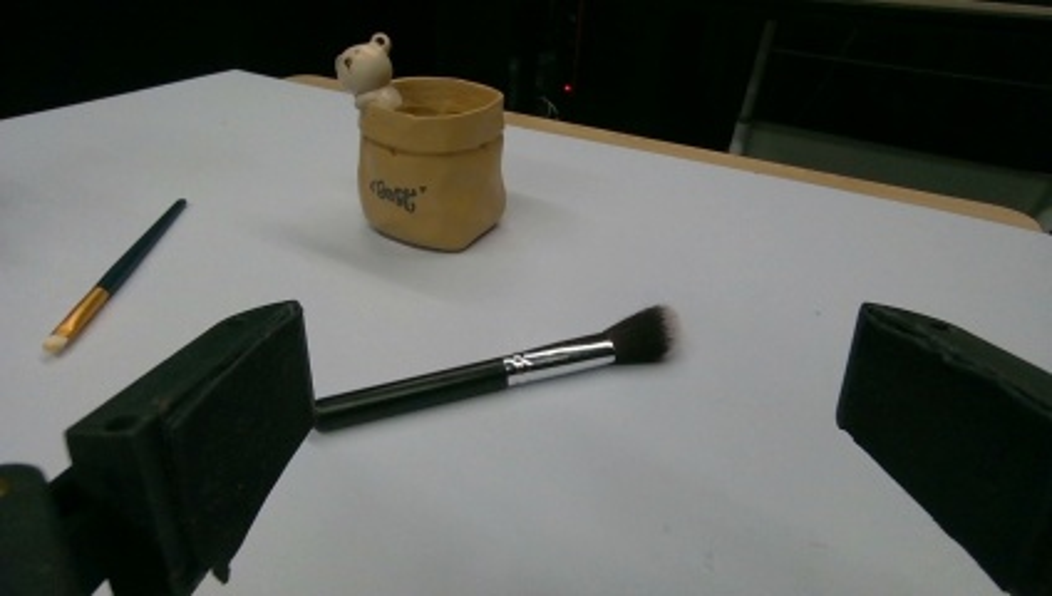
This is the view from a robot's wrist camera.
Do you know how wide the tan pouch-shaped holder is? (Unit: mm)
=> Around 75 millimetres.
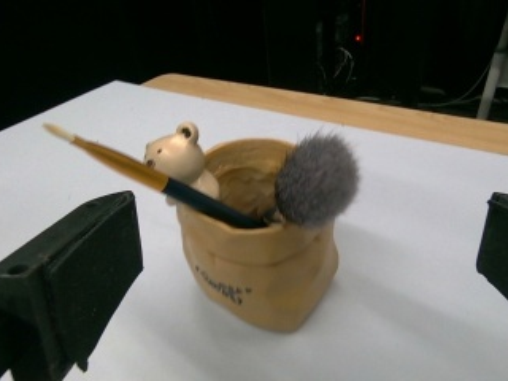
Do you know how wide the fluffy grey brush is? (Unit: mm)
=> Around 19 millimetres.
